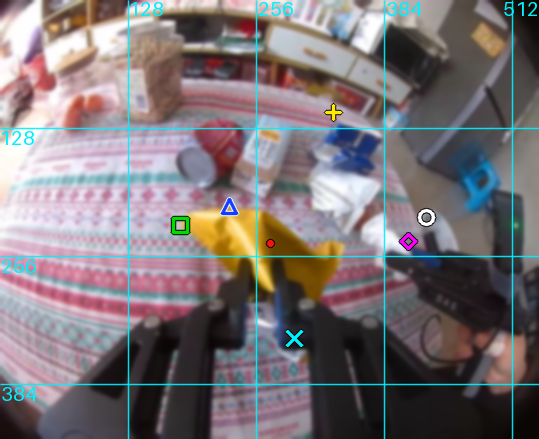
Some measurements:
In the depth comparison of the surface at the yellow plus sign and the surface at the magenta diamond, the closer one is the surface at the magenta diamond.
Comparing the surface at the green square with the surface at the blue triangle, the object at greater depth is the surface at the blue triangle.
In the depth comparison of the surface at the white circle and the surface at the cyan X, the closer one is the surface at the cyan X.
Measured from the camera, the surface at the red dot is 11.4 centimetres away.
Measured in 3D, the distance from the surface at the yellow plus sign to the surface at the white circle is 32.2 centimetres.
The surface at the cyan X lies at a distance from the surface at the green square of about 17.2 centimetres.
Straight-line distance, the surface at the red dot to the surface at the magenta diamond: 30.2 centimetres.
